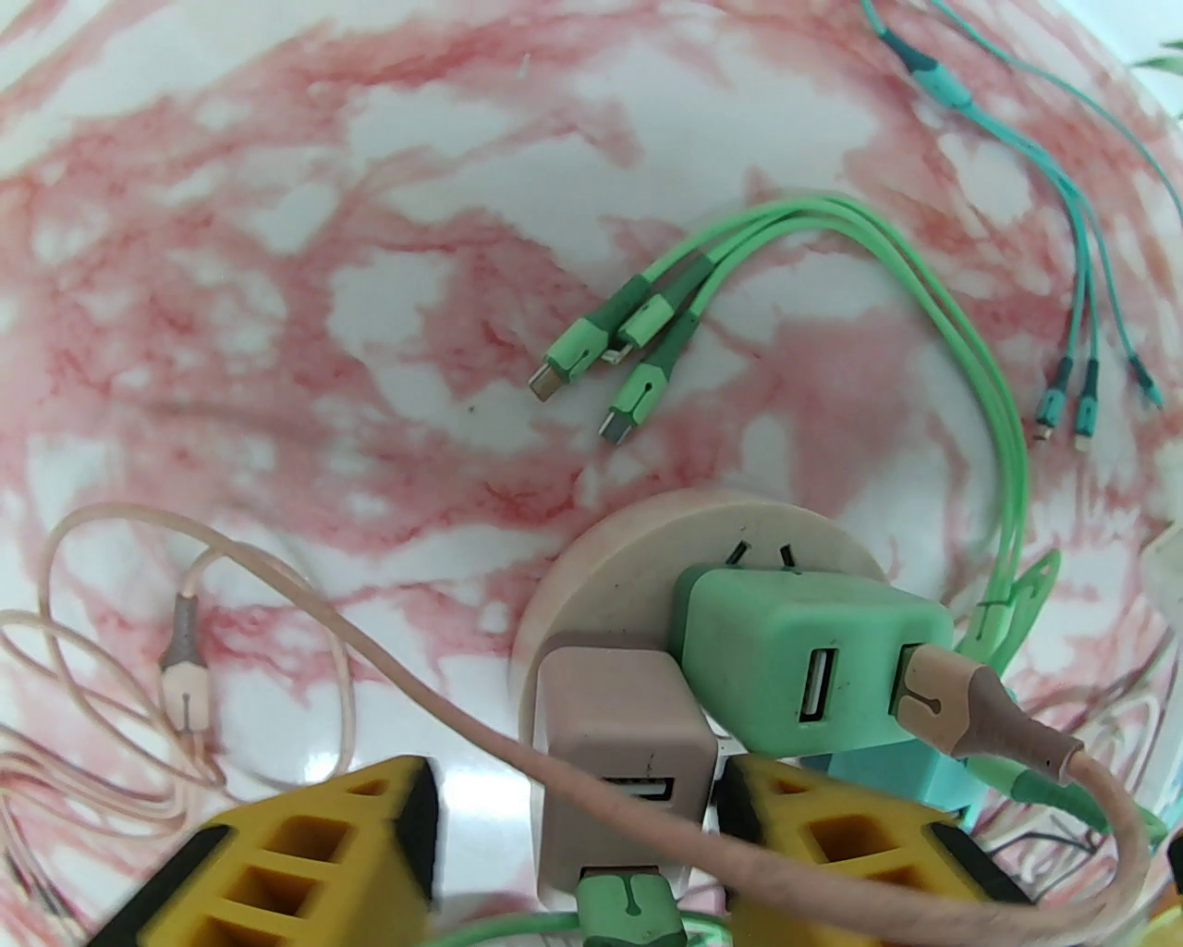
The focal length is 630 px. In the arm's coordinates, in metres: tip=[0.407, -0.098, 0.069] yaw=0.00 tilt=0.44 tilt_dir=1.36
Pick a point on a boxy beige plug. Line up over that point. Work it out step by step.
Boxy beige plug: pixel (620, 712)
Where the gripper would land: (542, 764)
Offset right in the picture ~ 0.012 m
Offset up in the picture ~ 0.009 m
Picture right, in the arm's axes = (cos(yaw), sin(yaw)) = (cos(0.00), sin(0.00)) = (1.000, 0.000)
Picture up, in the arm's axes = (-sin(yaw), cos(yaw)) = (0.000, 1.000)
Move = offset right * picture right + offset up * picture up = 0.012 * (1.000, 0.000) + 0.009 * (0.000, 1.000) = (0.012, 0.009) m
Target = tip + move = (0.407, -0.098) + (0.012, 0.009) = (0.419, -0.089) m
Length of the move = sqrt(0.012**2 + 0.009**2) = 0.015 m
Lined up already (within 0.02 m)? 0.015 < 0.02, so yes
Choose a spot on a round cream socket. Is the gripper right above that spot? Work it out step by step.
Round cream socket: pixel (609, 566)
Where the gripper would land: (542, 764)
Offset right in the picture ~ 0.017 m
Offset up in the picture ~ 0.026 m
Picture right, in the arm's axes = (cos(yaw), sin(yaw)) = (cos(0.00), sin(0.00)) = (1.000, 0.000)
Picture up, in the arm's axes = (-sin(yaw), cos(yaw)) = (0.000, 1.000)
Move = offset right * picture right + offset up * picture up = 0.017 * (1.000, 0.000) + 0.026 * (0.000, 1.000) = (0.017, 0.026) m
Target = tip + move = (0.407, -0.098) + (0.017, 0.026) = (0.424, -0.072) m
Length of the move = sqrt(0.017**2 + 0.026**2) = 0.031 m
Lined up (within 0.02 m)? 0.031 >= 0.02, so no
